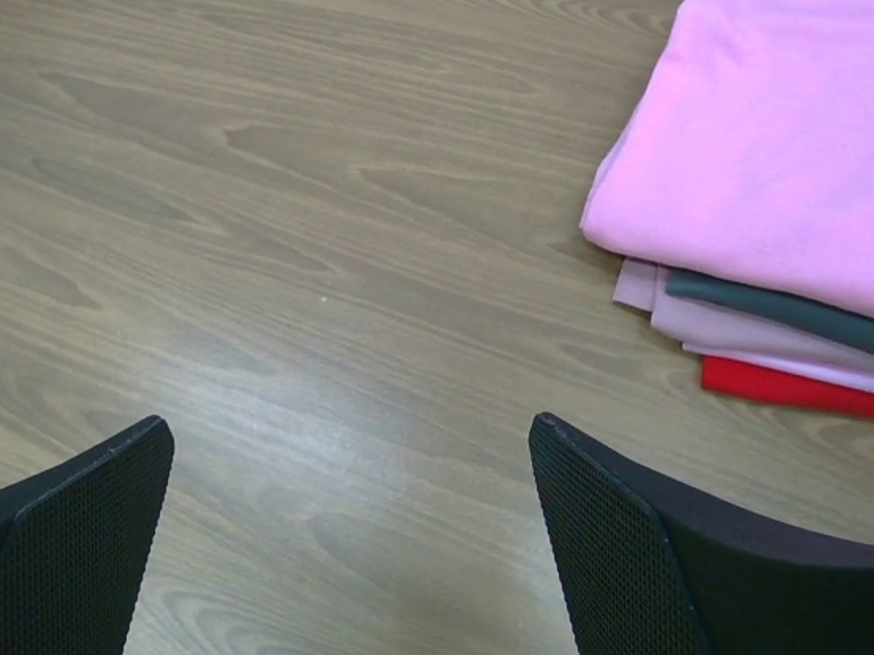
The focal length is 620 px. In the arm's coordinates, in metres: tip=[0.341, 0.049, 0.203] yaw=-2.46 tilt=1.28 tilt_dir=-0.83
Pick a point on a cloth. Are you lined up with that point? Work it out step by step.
Cloth: pixel (735, 177)
Where the gripper would land if lowered straight down: (424, 525)
Gap right in the picture ≈ 0.158 m
Gap up in the picture ≈ 0.144 m
Picture right, in the arm's axes = (cos(yaw), sin(yaw)) = (cos(-2.46), sin(-2.46)) = (-0.777, -0.630)
Picture up, in the arm's axes = (-sin(yaw), cos(yaw)) = (0.630, -0.777)
Move = gap right × picture right + gap up × picture up = 0.158 × (-0.777, -0.630) + 0.144 × (0.630, -0.777) = (-0.032, -0.211) m
Target = tip + move = (0.341, 0.049) + (-0.032, -0.211) = (0.309, -0.162) m
Distance to move = √((-0.032)² + (-0.211)²) = 0.213 m
Lined up (within 0.02 m)? 0.213 ≥ 0.02, so no
